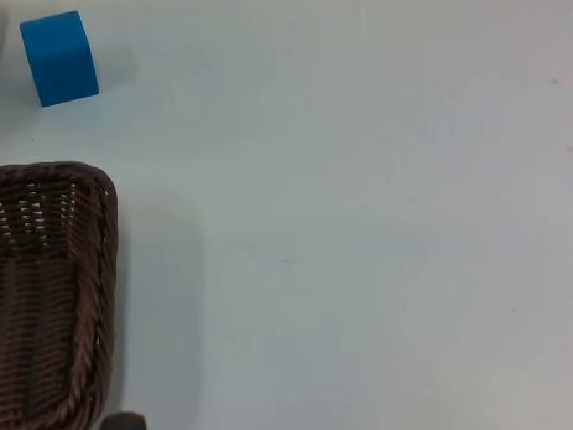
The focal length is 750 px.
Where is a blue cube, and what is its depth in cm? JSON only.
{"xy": [56, 42], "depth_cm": 58.8}
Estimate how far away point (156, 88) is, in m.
0.621
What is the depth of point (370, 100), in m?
0.585
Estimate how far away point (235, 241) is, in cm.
50.9
